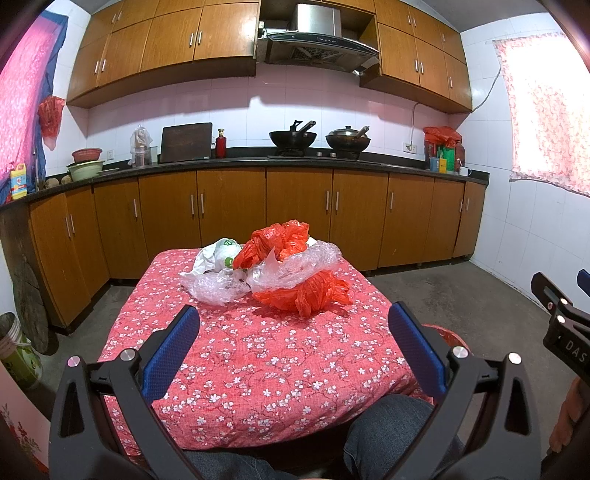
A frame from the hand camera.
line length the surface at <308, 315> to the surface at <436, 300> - 49.7 inches.
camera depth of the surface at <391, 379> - 10.2 inches.
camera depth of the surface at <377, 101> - 65.8 inches.
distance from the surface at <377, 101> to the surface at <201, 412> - 88.1 inches.
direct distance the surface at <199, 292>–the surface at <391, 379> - 13.7 inches.
